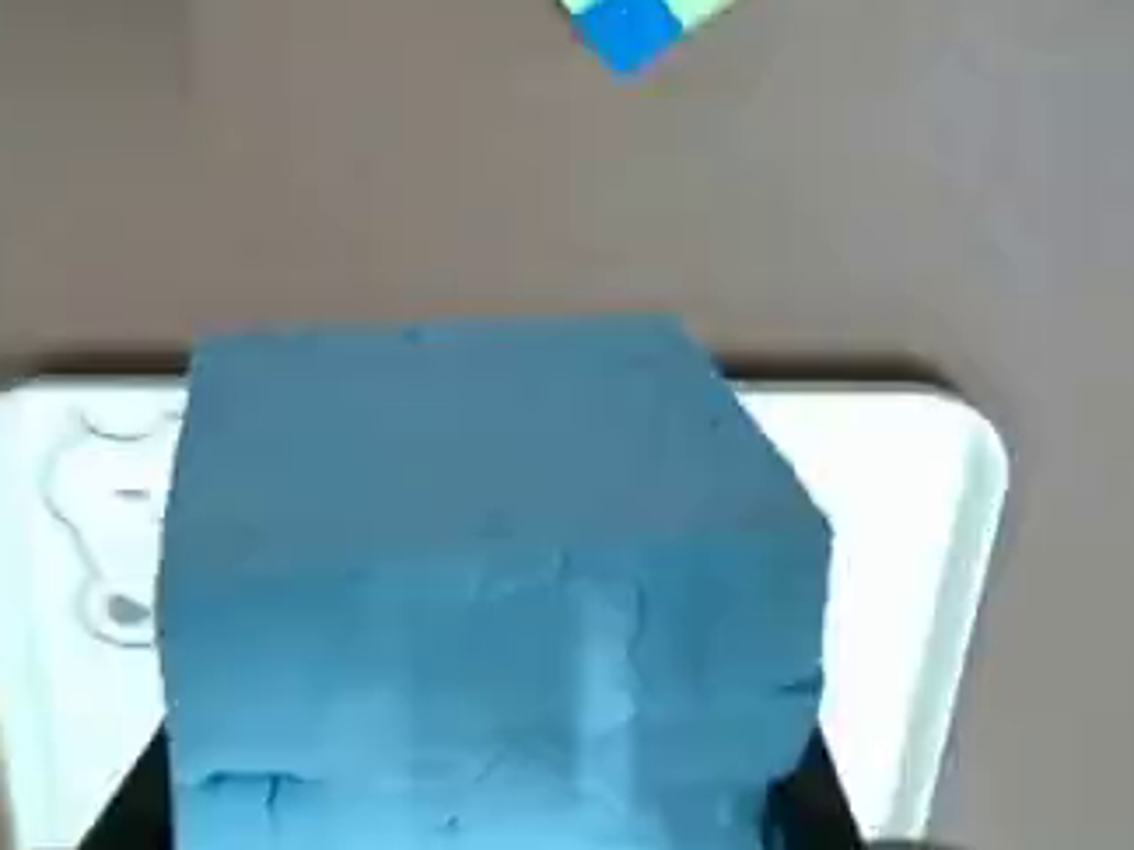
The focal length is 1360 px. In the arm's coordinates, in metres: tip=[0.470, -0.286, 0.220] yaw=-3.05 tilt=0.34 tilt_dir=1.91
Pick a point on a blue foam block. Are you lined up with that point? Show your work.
Blue foam block: pixel (495, 571)
Going straight down, the gripper lands at: (500, 746)
Offset right in the image: about 0.000 m
Offset up in the image: about 0.043 m
Image right, in the arm's axes = (cos(yaw), sin(yaw)) = (cos(-3.05), sin(-3.05)) = (-0.996, -0.091)
Image up, in the arm's axes = (-sin(yaw), cos(yaw)) = (0.091, -0.996)
Move = offset right * image right + offset up * image up = 0.000 * (-0.996, -0.091) + 0.043 * (0.091, -0.996) = (0.004, -0.043) m
New position = tip + move = (0.470, -0.286) + (0.004, -0.043) = (0.474, -0.329) m
Distance to move = sqrt(0.004^2 + (-0.043)^2) = 0.043 m
Lined up (within 0.02 m)? 0.043 >= 0.02, so no
